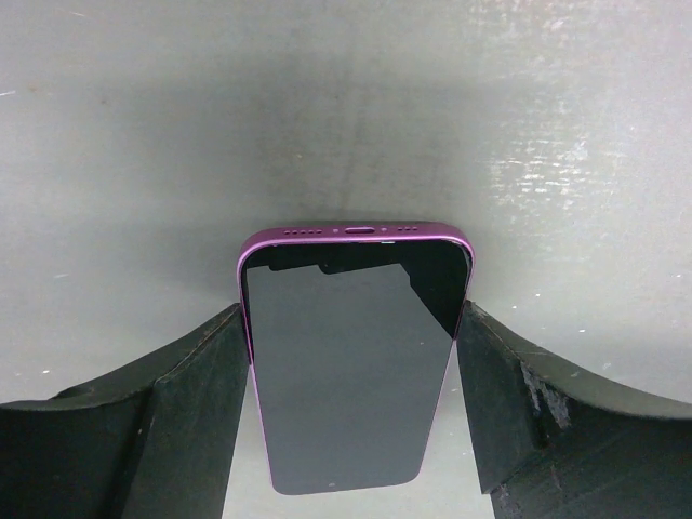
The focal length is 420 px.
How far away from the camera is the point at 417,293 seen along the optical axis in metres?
0.136

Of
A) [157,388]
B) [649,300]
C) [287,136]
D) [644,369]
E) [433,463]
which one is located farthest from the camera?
[433,463]

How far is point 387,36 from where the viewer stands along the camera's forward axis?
0.329 feet

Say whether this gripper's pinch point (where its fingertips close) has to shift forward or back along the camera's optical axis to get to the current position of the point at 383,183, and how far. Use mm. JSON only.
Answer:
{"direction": "back", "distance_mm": 26}

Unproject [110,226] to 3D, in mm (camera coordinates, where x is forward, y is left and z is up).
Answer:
(139, 80, 11)

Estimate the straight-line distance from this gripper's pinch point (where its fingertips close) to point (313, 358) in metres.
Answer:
0.022

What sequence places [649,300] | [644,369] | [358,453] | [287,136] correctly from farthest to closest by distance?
1. [358,453]
2. [644,369]
3. [649,300]
4. [287,136]

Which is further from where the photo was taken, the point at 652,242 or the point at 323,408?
the point at 323,408

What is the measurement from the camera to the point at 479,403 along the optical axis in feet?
0.396

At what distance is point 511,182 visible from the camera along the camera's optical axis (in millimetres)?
121

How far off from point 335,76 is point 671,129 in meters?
0.089

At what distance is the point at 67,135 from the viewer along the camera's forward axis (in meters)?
0.120

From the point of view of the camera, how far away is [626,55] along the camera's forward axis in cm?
9.9

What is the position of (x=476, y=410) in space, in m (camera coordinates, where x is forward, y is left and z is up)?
(0.125, -0.037, -0.044)

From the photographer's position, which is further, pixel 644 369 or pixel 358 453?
pixel 358 453

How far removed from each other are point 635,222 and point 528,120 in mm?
49

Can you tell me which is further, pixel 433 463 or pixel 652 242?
pixel 433 463

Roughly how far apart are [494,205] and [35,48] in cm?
13.0

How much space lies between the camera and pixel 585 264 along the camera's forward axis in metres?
0.136

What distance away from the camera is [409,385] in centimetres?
16.3

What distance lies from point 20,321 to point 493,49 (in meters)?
0.198

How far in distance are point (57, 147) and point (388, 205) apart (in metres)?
0.099

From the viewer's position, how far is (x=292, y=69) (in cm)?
10.6

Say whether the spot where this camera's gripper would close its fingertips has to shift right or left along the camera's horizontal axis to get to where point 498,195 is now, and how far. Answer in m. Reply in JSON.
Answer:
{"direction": "right", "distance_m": 0.042}

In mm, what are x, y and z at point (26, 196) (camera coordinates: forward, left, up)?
(133, 104, 20)

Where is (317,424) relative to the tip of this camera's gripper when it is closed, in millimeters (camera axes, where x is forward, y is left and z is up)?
(25, 15, -49)

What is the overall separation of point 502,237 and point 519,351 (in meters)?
0.045
